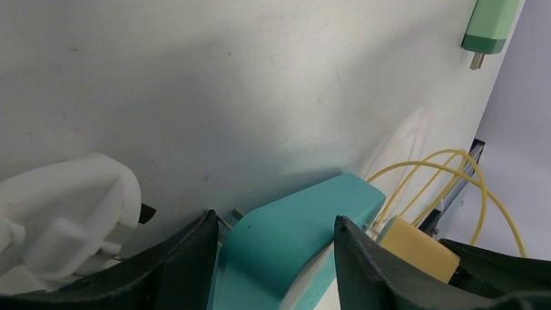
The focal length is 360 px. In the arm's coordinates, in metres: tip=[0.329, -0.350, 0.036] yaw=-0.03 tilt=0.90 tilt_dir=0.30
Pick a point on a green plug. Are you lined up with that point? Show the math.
Green plug: pixel (495, 11)
Spot straight below the gripper: (275, 221)
Gap right in the picture: about 0.273 m
Gap up in the picture: about 0.044 m
Picture right, in the arm's axes = (cos(yaw), sin(yaw)) = (cos(-0.03), sin(-0.03)) = (1.000, -0.030)
Picture up, in the arm's axes = (-sin(yaw), cos(yaw)) = (0.030, 1.000)
Move = gap right * picture right + gap up * picture up = 0.273 * (1.000, -0.030) + 0.044 * (0.030, 1.000) = (0.274, 0.036) m
Goal = tip + move = (0.329, -0.350) + (0.274, 0.036) = (0.603, -0.314) m
Length of the move = sqrt(0.274^2 + 0.036^2) = 0.276 m
Lined up (within 0.02 m)? 0.276 >= 0.02, so no
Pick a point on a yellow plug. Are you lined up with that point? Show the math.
Yellow plug: pixel (404, 240)
Spot straight below the gripper: (275, 221)
Gap right in the picture: about 0.067 m
Gap up in the picture: about -0.041 m
Picture right, in the arm's axes = (cos(yaw), sin(yaw)) = (cos(-0.03), sin(-0.03)) = (1.000, -0.030)
Picture up, in the arm's axes = (-sin(yaw), cos(yaw)) = (0.030, 1.000)
Move = gap right * picture right + gap up * picture up = 0.067 * (1.000, -0.030) + (-0.041) * (0.030, 1.000) = (0.066, -0.043) m
Goal = tip + move = (0.329, -0.350) + (0.066, -0.043) = (0.395, -0.393) m
Length of the move = sqrt(0.066^2 + (-0.043)^2) = 0.079 m
Lined up (within 0.02 m)? 0.079 >= 0.02, so no
